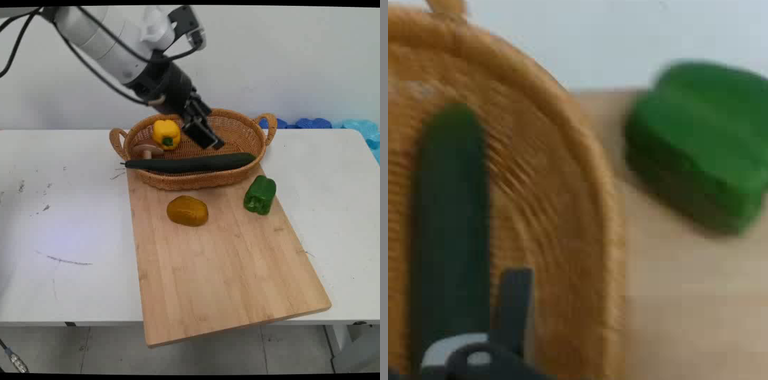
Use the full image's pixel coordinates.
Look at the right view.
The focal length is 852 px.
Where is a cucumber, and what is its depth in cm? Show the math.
Pixel: (449, 223)
Opposite edges: (410, 235), (489, 235)
Size in pixels = 489 - 410 = 79 px
Real size ~ 3.7 cm
Depth = focal length * real size / size in pixels = 852 * 3.7 / 79 = 39.9 cm
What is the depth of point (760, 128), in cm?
39.1
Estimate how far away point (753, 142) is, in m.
0.388
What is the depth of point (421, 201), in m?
0.402
